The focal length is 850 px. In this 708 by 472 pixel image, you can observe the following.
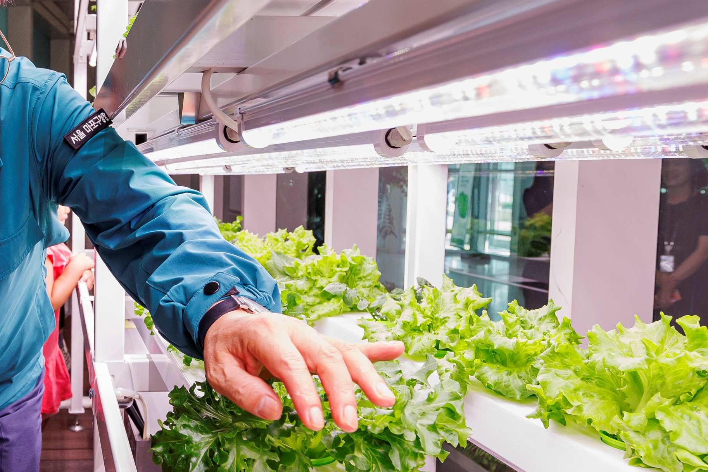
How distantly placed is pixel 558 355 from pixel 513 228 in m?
1.87

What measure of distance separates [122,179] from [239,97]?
326mm

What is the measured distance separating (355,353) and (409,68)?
56 centimetres

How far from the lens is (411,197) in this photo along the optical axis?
352 cm

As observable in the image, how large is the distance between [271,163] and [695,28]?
217 cm

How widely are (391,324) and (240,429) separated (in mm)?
974

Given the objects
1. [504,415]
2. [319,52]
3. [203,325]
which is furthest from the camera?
[504,415]

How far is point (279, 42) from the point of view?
1.19 m

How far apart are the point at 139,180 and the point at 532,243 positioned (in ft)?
6.74

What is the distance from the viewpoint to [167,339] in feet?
4.65

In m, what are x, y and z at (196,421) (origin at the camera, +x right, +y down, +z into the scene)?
(-0.27, 0.33, 1.46)

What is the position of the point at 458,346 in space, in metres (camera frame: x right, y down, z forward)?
(0.22, 0.24, 1.89)

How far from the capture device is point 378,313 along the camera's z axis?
8.88 ft

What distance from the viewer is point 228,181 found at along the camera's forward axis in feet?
24.3

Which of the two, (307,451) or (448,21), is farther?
(307,451)

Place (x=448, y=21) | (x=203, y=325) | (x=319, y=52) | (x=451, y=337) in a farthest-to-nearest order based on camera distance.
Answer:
1. (x=451, y=337)
2. (x=203, y=325)
3. (x=319, y=52)
4. (x=448, y=21)

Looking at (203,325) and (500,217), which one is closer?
(203,325)

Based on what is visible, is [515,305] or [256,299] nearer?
[256,299]

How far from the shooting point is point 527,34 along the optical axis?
521 millimetres

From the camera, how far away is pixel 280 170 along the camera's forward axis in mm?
3204

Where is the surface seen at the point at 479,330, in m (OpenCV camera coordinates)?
(0.27, 0.21, 1.98)

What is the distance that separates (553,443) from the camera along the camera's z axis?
1.53 meters

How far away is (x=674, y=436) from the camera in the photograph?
53.9 inches
